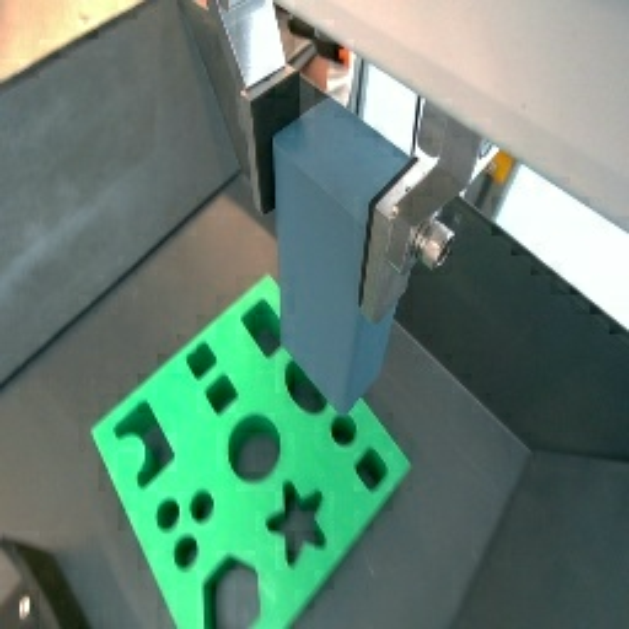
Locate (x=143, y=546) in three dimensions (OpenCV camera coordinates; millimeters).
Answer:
(-148, 157, 343)

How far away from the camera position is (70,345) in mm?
477

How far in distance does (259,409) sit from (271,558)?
10.8 cm

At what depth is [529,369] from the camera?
0.399m

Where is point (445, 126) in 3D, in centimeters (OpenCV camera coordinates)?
(3.5, -3.6, 9.7)

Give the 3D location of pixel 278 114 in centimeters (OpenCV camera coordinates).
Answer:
(-1.0, -5.4, 13.8)

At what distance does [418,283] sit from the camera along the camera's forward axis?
1.495 feet

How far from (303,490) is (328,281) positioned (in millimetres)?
253

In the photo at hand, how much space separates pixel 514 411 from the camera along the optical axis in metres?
0.430

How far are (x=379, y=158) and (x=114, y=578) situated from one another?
404 mm

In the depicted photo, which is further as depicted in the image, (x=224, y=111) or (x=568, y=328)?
(x=224, y=111)

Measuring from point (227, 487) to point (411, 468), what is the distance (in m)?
0.201

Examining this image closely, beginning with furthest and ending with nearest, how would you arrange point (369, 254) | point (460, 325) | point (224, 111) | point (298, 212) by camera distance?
point (224, 111) → point (460, 325) → point (298, 212) → point (369, 254)

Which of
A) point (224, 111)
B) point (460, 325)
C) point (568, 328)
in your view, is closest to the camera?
point (568, 328)

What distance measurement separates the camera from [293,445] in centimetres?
38.3

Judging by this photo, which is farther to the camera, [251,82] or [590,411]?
[590,411]

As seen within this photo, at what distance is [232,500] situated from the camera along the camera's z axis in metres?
0.361

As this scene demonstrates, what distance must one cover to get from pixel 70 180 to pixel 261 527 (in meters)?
0.399

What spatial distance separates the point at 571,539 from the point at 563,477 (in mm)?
54

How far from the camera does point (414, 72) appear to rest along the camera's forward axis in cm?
7.7

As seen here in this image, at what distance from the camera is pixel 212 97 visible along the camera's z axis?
574 millimetres

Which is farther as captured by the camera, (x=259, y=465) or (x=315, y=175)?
(x=259, y=465)

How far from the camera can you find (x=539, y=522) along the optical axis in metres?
0.376
